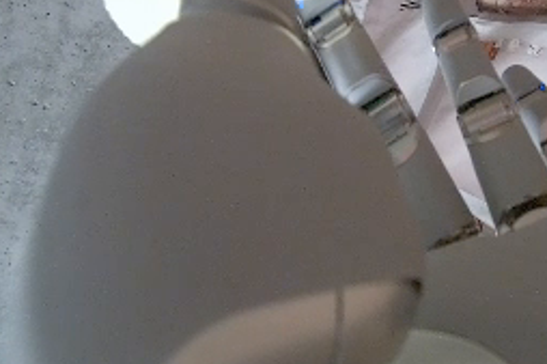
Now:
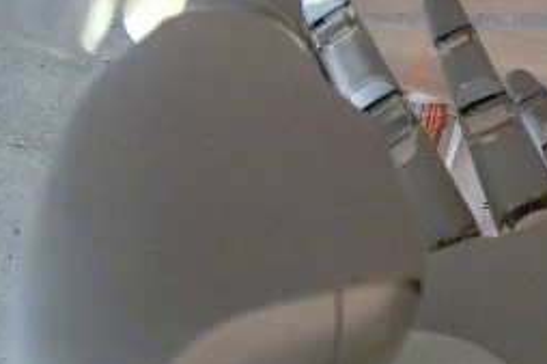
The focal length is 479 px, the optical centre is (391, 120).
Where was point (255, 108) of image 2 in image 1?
moved
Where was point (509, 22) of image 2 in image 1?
out of view
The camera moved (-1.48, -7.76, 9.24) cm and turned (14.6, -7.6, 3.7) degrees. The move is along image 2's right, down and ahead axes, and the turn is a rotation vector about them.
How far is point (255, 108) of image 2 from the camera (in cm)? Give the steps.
In image 1: it moved, so can't triangulate
Depth ≈ 5.8 cm
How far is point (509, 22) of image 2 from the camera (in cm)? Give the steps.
In image 1: out of view, so can't triangulate
Depth ≈ 30.3 cm
